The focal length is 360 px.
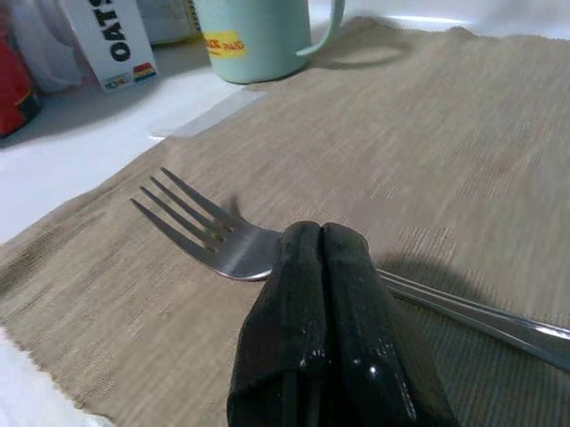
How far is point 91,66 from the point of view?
0.265 metres

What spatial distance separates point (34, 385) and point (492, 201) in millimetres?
180

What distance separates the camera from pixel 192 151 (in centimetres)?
20.4

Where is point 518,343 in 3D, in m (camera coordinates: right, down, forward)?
(0.067, 0.038, 0.104)

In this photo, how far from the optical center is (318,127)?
8.12 inches

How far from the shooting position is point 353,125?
0.666ft

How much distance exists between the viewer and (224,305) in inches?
4.99

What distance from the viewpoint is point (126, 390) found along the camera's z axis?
0.109 m

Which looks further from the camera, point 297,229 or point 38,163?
point 38,163

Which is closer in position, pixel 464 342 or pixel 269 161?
pixel 464 342

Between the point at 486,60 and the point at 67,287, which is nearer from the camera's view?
the point at 67,287

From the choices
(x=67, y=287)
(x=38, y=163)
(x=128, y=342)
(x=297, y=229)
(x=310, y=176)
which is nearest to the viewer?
(x=297, y=229)

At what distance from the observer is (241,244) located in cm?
14.2

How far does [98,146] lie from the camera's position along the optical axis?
225 millimetres

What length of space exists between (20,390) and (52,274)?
0.047m

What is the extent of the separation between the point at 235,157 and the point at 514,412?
158mm

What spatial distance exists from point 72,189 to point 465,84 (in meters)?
0.237

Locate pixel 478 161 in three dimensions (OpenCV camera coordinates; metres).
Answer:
(0.089, -0.025, 0.167)

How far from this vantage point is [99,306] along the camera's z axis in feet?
0.435

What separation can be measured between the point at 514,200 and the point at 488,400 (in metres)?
0.085

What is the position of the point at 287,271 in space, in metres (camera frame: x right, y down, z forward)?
(0.000, 0.012, 0.076)

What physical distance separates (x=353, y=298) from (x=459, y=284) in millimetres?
73

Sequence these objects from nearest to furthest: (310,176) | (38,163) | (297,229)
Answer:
(297,229) → (310,176) → (38,163)
